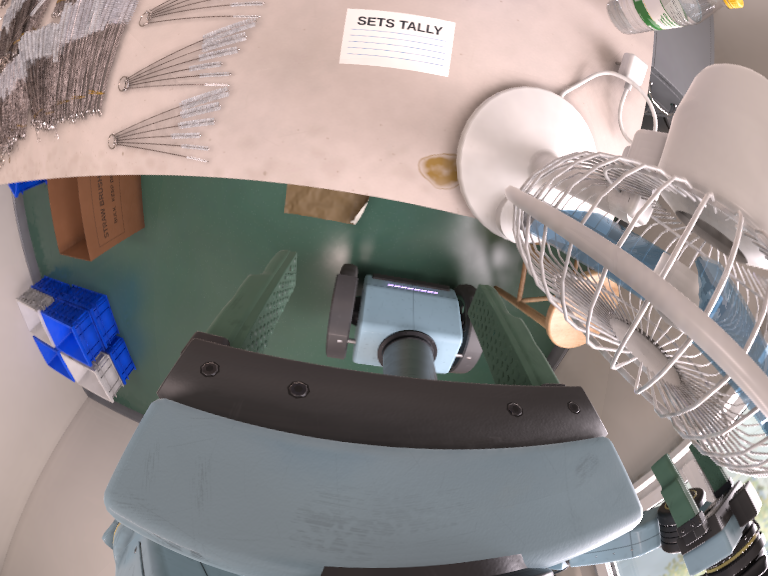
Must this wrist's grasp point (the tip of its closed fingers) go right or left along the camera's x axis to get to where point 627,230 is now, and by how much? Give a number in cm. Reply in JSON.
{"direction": "right", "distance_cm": 6.8}

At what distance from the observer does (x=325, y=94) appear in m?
0.28

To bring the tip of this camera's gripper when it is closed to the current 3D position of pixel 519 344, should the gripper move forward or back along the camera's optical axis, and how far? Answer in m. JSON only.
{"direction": "back", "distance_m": 0.044}

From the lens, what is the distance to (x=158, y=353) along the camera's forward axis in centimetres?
147.7

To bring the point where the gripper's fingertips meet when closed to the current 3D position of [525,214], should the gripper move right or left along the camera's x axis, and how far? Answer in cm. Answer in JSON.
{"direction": "right", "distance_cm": 16.3}

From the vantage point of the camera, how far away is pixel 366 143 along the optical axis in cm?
31.7

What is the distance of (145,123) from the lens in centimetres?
27.6

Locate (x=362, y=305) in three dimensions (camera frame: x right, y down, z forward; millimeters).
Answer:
(-69, 56, 940)

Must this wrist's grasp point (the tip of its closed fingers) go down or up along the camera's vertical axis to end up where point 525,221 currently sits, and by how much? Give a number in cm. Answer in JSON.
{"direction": "up", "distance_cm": 7.6}

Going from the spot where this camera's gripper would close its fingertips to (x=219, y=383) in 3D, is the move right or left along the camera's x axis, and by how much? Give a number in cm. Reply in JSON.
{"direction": "left", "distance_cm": 3.6}

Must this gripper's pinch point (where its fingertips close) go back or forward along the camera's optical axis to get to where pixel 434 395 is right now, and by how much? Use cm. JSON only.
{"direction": "back", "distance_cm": 9.0}

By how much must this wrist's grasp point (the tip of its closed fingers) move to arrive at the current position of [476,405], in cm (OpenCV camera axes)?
(2.0, 2.9, -9.1)

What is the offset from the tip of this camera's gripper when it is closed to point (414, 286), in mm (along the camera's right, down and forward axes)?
(108, -3, 899)

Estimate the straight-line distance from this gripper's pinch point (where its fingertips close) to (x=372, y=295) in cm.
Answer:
81.8

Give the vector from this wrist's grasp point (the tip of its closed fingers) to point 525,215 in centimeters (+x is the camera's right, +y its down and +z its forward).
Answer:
(16.3, -8.2, 15.5)

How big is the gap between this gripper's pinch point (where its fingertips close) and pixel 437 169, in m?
0.24

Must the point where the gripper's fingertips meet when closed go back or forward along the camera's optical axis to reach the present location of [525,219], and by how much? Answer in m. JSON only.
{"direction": "forward", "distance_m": 0.157}
